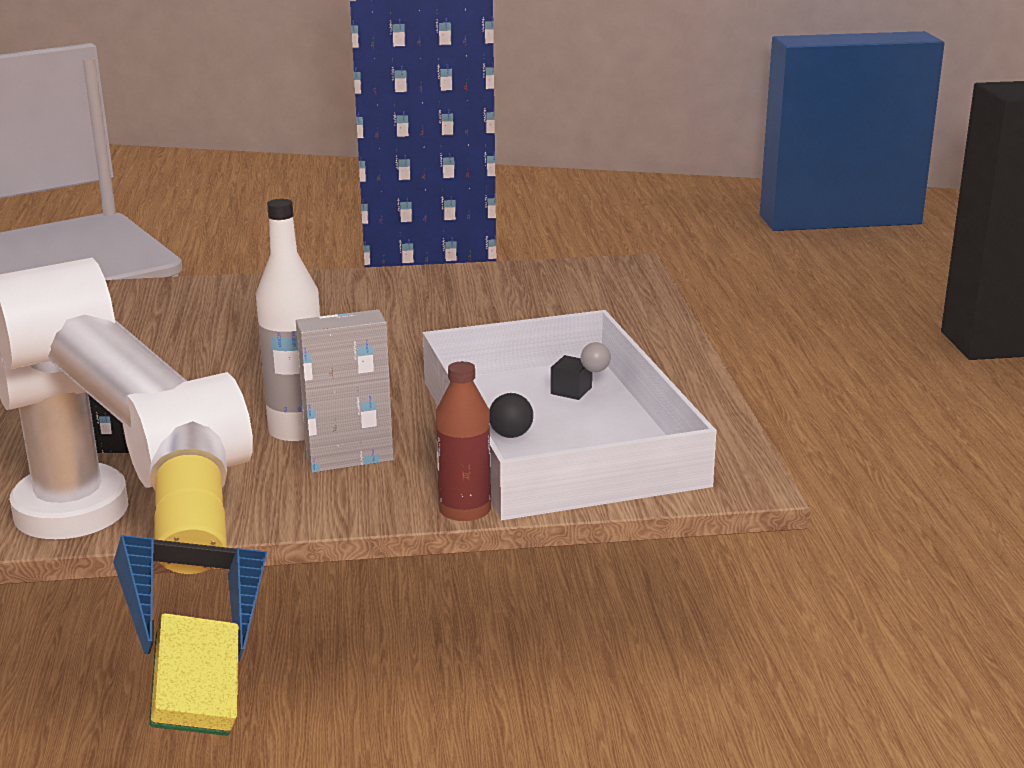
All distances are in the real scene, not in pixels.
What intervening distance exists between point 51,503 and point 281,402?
312mm

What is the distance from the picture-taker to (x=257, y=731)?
2335mm

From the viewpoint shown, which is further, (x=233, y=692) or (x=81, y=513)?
(x=81, y=513)

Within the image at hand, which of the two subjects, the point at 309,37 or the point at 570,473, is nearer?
the point at 570,473

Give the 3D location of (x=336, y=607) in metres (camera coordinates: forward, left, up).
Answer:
(2.655, 0.328, -0.418)

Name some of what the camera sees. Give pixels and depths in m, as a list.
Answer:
- box [345,389]: 1.680 m
- sponge [195,675]: 1.197 m

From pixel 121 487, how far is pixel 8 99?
1758 mm

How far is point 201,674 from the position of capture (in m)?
1.201

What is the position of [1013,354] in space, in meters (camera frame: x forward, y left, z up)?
(3.634, -1.283, 0.075)

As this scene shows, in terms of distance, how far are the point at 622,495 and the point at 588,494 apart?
43mm

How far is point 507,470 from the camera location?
1.585 m

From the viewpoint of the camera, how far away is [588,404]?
6.130ft

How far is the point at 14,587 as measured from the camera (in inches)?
107.21

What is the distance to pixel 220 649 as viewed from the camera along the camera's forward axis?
48.37 inches

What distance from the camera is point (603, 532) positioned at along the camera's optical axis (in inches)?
63.50

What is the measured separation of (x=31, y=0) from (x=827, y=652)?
411.0 cm

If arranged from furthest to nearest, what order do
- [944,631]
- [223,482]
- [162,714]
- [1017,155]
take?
[1017,155] → [944,631] → [223,482] → [162,714]

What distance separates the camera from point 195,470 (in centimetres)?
136.3
